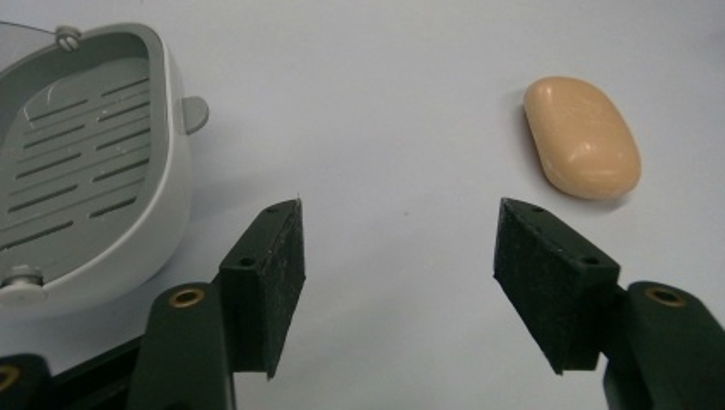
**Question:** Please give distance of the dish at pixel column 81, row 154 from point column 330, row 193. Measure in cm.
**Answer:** 10.6

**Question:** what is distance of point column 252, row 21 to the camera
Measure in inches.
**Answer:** 10.7

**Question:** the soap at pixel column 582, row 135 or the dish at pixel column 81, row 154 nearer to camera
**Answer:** dish

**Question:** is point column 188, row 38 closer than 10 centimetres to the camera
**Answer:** no

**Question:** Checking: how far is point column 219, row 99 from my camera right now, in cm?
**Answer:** 22.0

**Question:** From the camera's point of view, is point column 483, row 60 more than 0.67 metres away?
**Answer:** no

